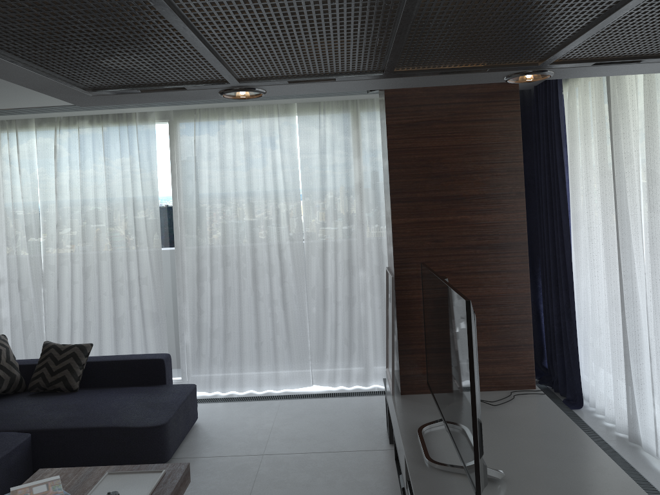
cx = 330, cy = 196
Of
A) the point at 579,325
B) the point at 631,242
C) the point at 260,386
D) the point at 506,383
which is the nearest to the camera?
the point at 506,383

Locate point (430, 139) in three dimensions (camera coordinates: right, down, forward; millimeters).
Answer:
(593, -338, 3370)

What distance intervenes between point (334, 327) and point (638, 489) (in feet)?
10.1

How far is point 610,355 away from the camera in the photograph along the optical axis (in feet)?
13.0

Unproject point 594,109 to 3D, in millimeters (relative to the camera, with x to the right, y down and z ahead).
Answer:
(1846, -610, 3972)

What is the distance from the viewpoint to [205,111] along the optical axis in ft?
16.9

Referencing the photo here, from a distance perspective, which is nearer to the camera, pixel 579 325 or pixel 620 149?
pixel 620 149

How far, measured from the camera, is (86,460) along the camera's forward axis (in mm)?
3663

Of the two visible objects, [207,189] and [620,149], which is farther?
[207,189]

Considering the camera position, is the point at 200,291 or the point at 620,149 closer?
the point at 620,149

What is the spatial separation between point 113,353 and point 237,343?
115cm

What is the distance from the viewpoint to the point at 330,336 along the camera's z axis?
5.09 m

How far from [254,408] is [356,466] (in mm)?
1349

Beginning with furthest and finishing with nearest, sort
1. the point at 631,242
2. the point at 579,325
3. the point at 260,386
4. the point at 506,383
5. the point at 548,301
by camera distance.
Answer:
the point at 260,386 → the point at 548,301 → the point at 579,325 → the point at 631,242 → the point at 506,383

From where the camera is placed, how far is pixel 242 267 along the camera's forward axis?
5.09m

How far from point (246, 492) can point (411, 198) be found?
1973 mm

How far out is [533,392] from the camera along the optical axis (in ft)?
10.8

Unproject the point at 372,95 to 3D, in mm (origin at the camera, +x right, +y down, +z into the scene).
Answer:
(361, -863, 4864)

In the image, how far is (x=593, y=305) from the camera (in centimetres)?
410

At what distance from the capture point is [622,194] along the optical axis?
3.60 meters

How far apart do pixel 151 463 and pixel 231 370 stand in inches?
58.0

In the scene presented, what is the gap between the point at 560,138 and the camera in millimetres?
4398

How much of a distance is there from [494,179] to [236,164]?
8.24ft
